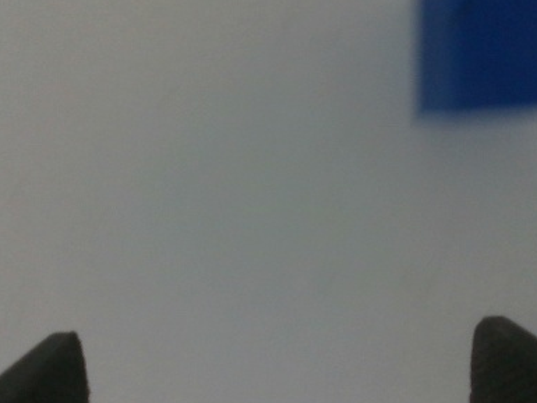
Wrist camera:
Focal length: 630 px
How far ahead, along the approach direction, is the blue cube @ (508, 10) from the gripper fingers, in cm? 13 centimetres.
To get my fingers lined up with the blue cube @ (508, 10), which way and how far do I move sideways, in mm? Right: 79 millimetres.
